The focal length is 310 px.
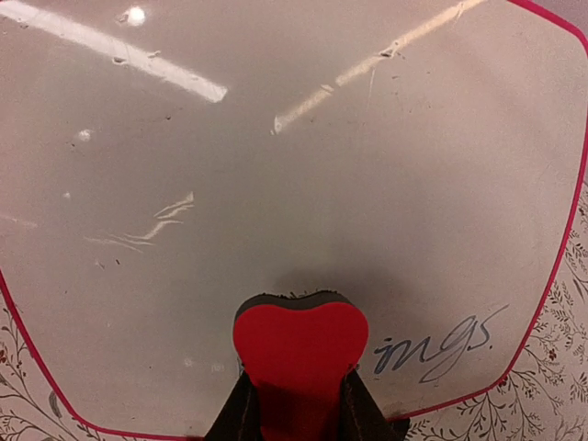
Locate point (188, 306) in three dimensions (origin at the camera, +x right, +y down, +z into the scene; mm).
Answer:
(-49, 40, 134)

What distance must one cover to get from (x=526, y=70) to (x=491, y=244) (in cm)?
9.4

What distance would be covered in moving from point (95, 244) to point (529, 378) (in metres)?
0.391

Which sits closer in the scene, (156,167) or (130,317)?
(156,167)

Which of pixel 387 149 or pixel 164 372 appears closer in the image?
pixel 387 149

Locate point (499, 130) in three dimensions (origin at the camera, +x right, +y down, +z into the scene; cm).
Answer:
(9.7, -4.2, 12.4)

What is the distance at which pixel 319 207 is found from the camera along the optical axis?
0.412 feet

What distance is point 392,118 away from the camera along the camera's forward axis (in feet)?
0.381

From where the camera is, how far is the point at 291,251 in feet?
0.430

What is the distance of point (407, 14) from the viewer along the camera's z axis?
10.1cm

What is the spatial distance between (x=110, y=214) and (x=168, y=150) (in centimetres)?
3.8

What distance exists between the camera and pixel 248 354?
0.260ft

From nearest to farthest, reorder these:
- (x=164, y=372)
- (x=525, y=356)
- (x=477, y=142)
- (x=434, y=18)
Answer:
(x=434, y=18), (x=477, y=142), (x=164, y=372), (x=525, y=356)

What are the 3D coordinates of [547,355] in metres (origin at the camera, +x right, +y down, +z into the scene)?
(0.283, 0.153, 0.250)

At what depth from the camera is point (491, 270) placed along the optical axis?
15.4cm

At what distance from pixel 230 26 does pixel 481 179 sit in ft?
0.422

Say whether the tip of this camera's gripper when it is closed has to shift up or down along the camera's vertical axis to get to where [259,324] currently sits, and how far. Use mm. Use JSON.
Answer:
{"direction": "up", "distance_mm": 24}

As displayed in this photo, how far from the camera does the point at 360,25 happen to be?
10.1 cm

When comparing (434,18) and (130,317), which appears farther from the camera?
(130,317)

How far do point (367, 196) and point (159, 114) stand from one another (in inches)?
3.48

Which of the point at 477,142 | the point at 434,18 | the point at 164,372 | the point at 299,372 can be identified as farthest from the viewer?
the point at 164,372

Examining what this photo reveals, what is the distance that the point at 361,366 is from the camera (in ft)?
0.537

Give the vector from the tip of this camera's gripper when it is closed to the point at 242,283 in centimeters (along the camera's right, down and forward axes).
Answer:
(-2.5, -2.4, 4.0)

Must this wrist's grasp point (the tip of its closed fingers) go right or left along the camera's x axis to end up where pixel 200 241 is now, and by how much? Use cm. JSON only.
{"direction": "left", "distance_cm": 4.0}

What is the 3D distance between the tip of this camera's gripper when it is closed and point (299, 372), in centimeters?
1.7

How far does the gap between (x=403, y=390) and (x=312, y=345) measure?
0.145m

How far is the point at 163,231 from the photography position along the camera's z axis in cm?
12.0
